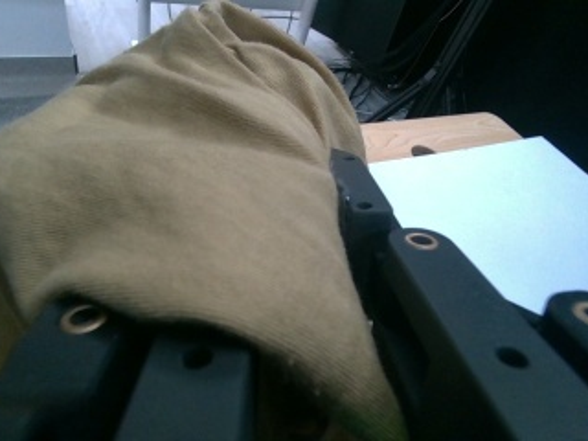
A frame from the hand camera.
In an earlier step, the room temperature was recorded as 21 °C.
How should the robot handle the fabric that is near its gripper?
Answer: It should grip the fabric firmly and move it slowly so that it does not snag or slip.
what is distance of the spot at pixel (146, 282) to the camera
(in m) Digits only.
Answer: 0.062
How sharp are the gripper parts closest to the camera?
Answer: Slightly blurred.
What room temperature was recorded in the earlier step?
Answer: The recorded room temperature was 21 °C.
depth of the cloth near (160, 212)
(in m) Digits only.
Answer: 0.070
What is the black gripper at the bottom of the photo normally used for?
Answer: It is normally used for grasping and holding objects.
